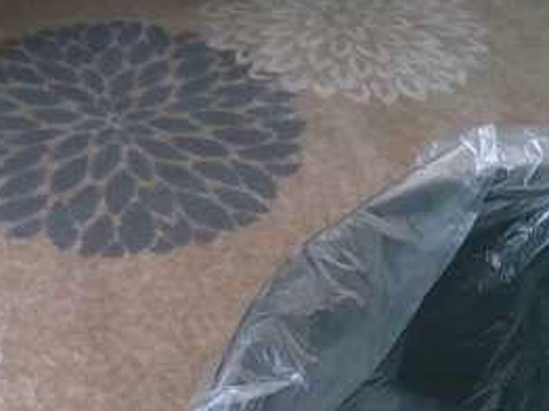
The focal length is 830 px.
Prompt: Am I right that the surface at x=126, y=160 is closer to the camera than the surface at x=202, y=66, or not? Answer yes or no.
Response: Yes.

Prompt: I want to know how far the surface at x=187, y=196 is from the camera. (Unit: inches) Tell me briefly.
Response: Depth: 30 in.

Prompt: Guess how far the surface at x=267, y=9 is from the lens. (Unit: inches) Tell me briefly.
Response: Roughly 40 in.

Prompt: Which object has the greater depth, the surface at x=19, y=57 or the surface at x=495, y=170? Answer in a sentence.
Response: The surface at x=19, y=57 is more distant.

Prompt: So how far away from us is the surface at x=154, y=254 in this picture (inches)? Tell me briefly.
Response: About 27 in from the camera.

